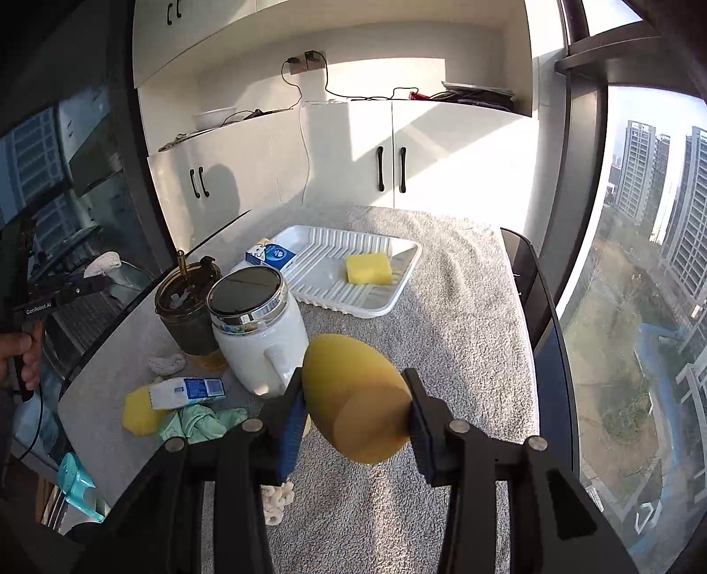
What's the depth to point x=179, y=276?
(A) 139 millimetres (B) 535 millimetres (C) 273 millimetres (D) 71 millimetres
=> C
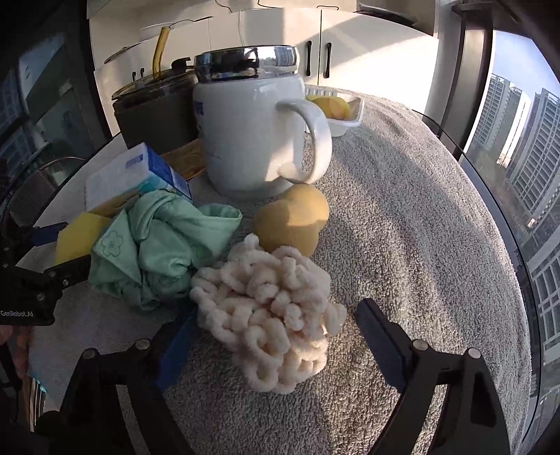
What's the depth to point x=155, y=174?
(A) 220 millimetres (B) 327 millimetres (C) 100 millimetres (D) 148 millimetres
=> C
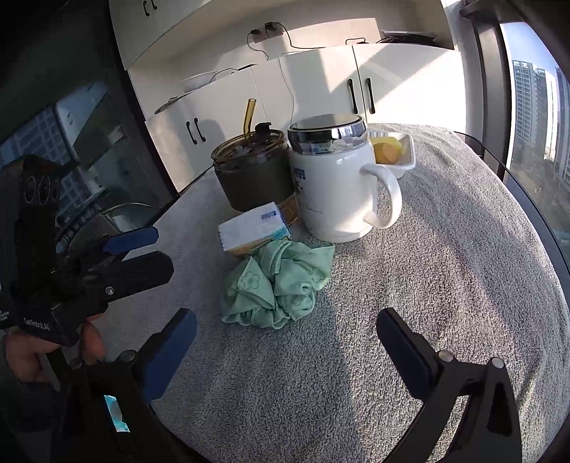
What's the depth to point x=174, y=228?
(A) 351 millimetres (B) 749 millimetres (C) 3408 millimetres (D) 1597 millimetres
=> A
